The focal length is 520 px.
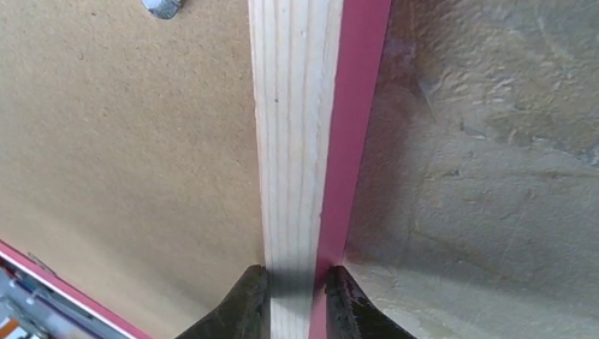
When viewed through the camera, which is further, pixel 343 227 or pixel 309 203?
pixel 343 227

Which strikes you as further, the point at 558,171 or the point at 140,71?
the point at 140,71

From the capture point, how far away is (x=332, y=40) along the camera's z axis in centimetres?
7.9

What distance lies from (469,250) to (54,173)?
172mm

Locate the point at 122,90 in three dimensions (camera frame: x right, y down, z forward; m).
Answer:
(-0.047, -0.021, 0.140)

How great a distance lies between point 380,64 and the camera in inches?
3.74

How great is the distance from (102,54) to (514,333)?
128 millimetres

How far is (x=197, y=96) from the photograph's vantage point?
0.123 meters

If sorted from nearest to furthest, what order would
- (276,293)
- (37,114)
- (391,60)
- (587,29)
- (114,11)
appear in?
1. (587,29)
2. (391,60)
3. (114,11)
4. (276,293)
5. (37,114)

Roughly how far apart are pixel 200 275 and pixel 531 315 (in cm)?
13.4

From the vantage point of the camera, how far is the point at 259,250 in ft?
0.544

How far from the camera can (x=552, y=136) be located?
8.7cm

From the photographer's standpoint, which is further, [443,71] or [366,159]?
[366,159]

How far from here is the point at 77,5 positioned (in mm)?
122

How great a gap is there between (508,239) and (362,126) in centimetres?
4.0

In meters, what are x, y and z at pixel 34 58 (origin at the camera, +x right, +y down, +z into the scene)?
(-0.076, -0.032, 0.152)

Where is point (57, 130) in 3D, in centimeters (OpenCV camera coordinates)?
(-8.4, -1.3, 18.2)

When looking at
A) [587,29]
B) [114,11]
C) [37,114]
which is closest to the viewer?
[587,29]

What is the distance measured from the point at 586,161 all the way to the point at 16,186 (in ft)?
0.846

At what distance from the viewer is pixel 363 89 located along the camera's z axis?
0.095 m

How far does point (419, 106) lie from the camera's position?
0.318 feet

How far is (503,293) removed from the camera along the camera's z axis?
12.6cm

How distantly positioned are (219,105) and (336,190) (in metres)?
0.035
